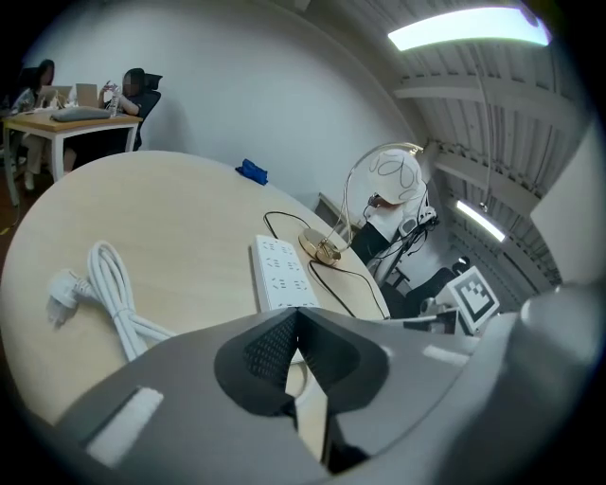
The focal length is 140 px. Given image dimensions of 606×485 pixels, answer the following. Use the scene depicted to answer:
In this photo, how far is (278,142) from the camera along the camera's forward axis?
140.0 cm

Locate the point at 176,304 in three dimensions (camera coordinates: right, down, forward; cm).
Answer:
(-13.5, 7.0, 11.8)

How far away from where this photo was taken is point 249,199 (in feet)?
1.456

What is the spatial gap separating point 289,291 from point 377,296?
373mm

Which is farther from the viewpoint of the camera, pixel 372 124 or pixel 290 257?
pixel 372 124

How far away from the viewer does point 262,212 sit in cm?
41.9

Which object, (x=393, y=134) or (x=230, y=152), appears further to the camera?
(x=393, y=134)

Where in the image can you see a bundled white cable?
(114, 294)

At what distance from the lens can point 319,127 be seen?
4.569 ft

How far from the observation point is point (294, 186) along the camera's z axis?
1.781m

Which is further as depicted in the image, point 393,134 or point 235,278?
point 393,134

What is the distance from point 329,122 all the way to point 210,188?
1.703 meters

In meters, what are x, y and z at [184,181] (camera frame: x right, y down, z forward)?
(-0.307, -0.156, 0.299)

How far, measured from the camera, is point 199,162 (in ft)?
1.464

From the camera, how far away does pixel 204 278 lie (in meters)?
0.164

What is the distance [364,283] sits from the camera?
44.4 centimetres

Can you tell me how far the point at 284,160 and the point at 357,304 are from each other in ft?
5.488

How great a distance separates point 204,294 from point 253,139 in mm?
1674
